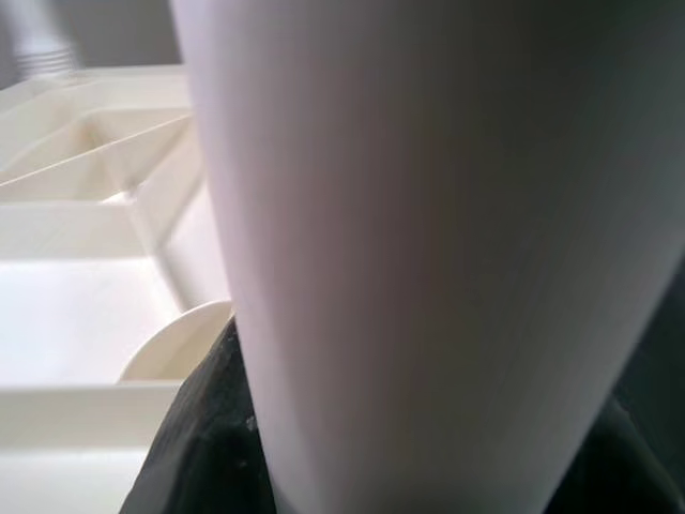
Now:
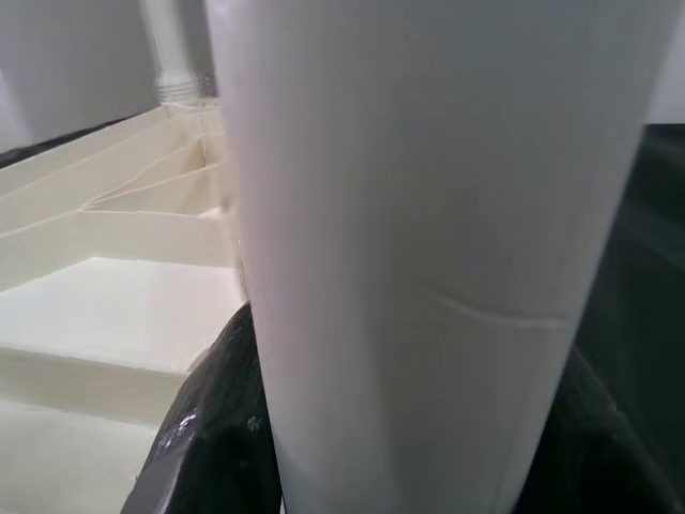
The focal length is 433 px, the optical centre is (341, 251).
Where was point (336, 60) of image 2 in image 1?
out of view
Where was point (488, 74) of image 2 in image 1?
out of view
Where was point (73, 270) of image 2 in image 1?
out of view
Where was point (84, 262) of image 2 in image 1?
out of view
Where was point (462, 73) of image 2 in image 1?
out of view
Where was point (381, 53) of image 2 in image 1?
out of view
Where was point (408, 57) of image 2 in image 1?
out of view
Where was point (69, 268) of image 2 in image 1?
out of view
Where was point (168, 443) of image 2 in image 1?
on the gripper
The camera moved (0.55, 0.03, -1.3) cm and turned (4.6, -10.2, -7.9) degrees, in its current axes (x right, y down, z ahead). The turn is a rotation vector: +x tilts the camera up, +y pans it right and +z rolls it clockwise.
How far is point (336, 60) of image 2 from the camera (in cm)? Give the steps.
Match in image 1: out of view, so can't triangulate
Depth by eye ≈ 4.7 cm
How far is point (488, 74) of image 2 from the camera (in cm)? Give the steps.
Match in image 1: out of view, so can't triangulate
Depth by eye ≈ 4.5 cm
